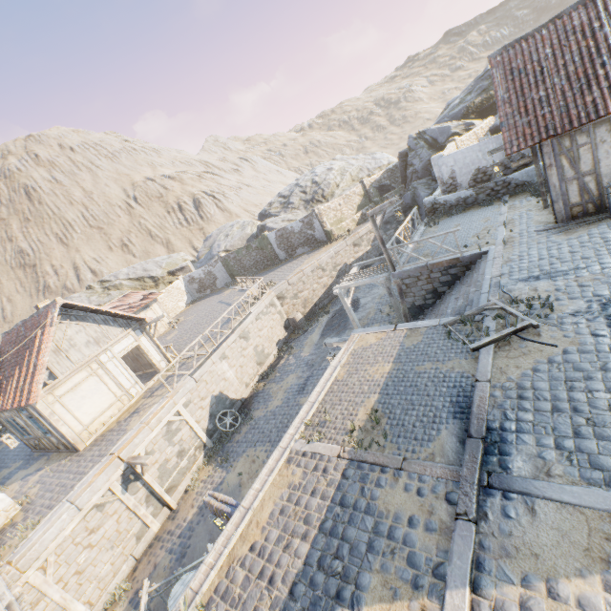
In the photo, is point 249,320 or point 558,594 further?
point 249,320

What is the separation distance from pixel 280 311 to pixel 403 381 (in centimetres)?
1516

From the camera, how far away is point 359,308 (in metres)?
20.5

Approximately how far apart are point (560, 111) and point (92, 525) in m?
20.1

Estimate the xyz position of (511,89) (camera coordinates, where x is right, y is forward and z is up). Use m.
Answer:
(7.05, 10.47, 7.41)

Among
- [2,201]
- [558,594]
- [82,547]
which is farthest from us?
[2,201]

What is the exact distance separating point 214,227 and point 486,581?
5941 centimetres

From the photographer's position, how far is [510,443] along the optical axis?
5.13m

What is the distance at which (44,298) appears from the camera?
166ft

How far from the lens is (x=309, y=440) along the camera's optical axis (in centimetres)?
726

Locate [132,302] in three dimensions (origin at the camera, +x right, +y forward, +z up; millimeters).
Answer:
(-15341, 27047, 296)

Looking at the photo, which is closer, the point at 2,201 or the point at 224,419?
the point at 224,419

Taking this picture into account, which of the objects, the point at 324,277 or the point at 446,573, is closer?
the point at 446,573

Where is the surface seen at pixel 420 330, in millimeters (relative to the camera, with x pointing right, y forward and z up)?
(3463, 9195, -761)

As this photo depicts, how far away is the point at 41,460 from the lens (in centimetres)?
1477

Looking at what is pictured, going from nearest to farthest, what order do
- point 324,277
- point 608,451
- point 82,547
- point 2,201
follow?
1. point 608,451
2. point 82,547
3. point 324,277
4. point 2,201

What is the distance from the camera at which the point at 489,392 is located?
614cm

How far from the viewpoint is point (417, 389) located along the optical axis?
7227 millimetres

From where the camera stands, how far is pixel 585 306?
22.7ft

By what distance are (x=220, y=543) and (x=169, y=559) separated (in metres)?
6.58

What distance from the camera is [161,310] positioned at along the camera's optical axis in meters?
28.5

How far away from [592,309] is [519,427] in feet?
11.9

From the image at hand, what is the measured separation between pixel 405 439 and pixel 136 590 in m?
10.7
